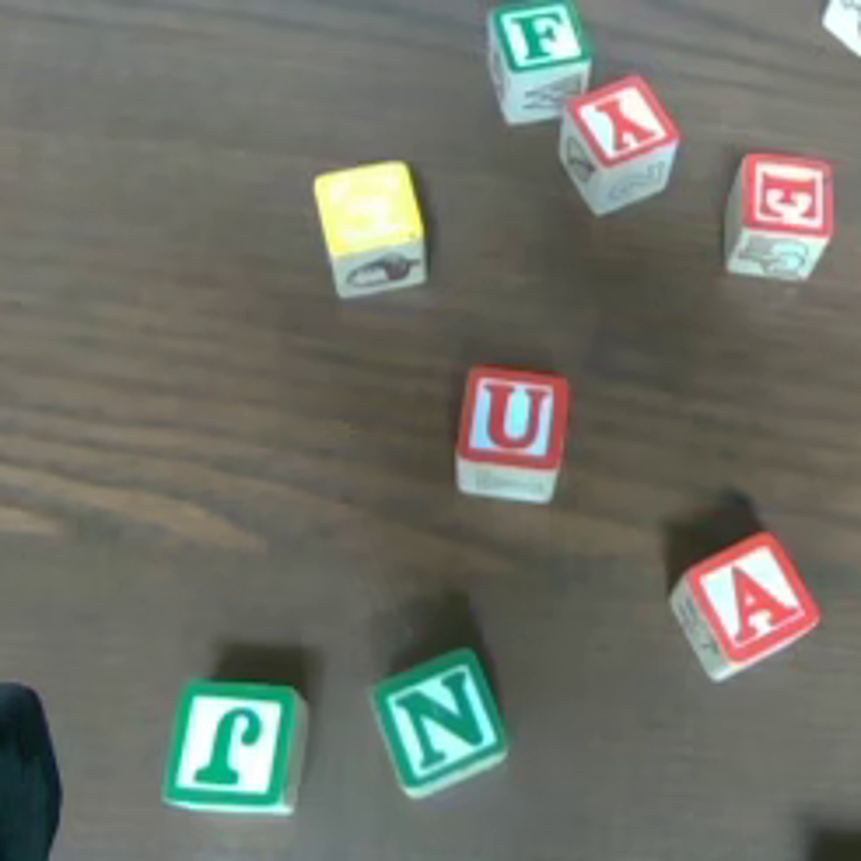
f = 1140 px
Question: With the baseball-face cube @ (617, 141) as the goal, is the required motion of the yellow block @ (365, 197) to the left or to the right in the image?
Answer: right

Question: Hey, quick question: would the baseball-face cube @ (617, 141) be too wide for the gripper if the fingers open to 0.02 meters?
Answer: yes

